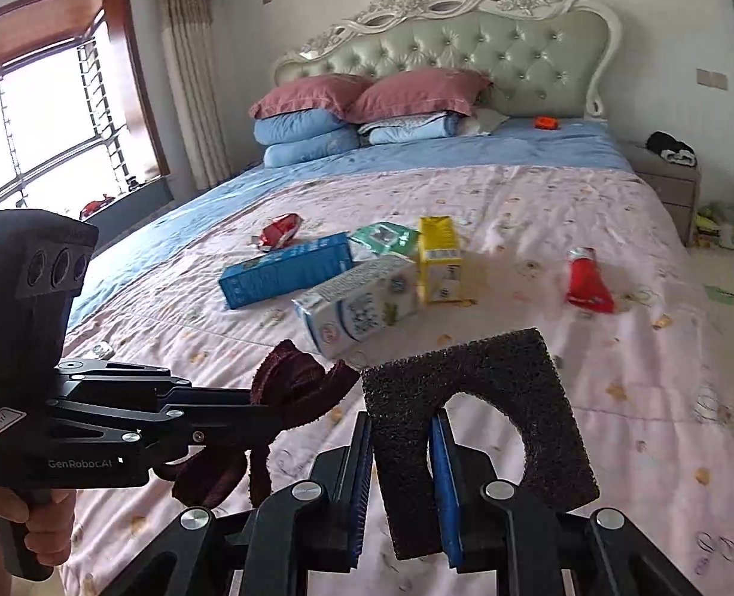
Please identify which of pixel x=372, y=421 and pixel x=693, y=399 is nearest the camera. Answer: pixel x=372, y=421
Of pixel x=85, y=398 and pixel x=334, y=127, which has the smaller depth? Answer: pixel x=85, y=398
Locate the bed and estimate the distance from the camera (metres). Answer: x=669, y=407, 0.186 m
